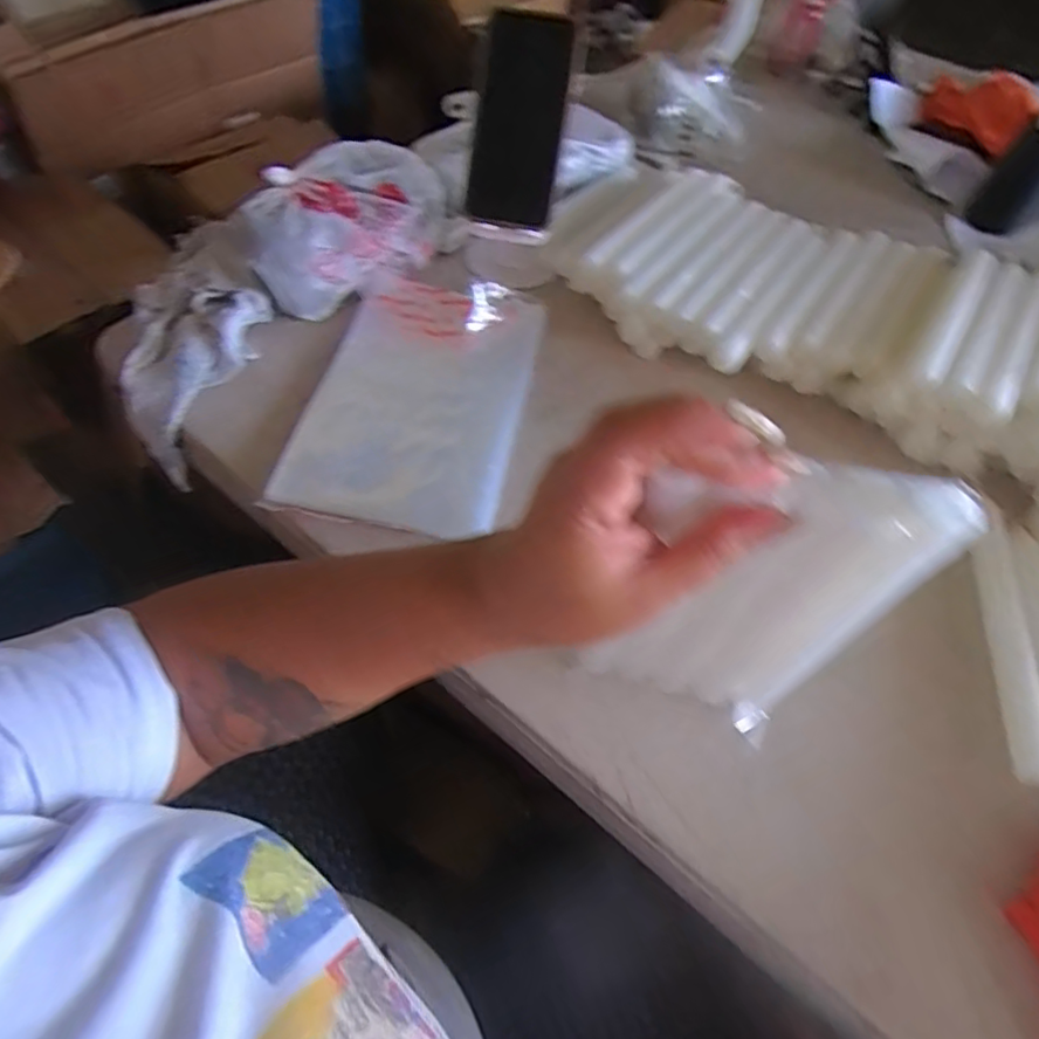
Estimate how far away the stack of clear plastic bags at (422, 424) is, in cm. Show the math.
Edge pixels: (435, 286), (375, 525)
Physical size ≈ 19.2 cm
Size in pixels = sqrt((435 - 375)^2 + (525 - 286)^2) = 246 px
Focal length ≈ 670 px
Depth = focal length * physical size / size in pixels = 670 * 19.2 / 246 = 52.3 cm
